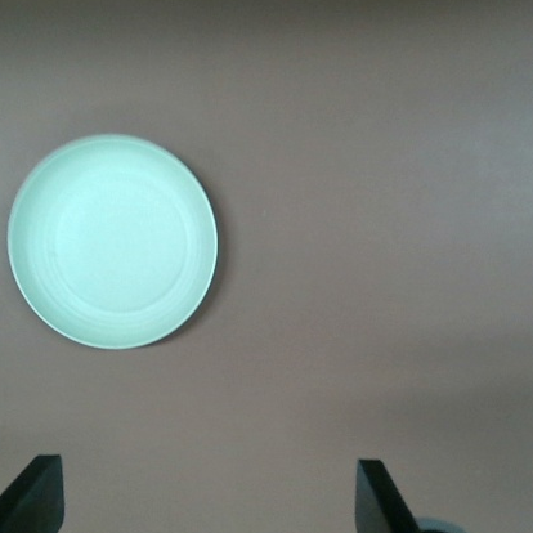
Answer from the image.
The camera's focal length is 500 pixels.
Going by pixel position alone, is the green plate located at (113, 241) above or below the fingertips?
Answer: above
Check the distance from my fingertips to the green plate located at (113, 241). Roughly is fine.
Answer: 42 centimeters
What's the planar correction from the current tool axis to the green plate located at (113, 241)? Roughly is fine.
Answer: 13 centimeters to the left, 6 centimeters up
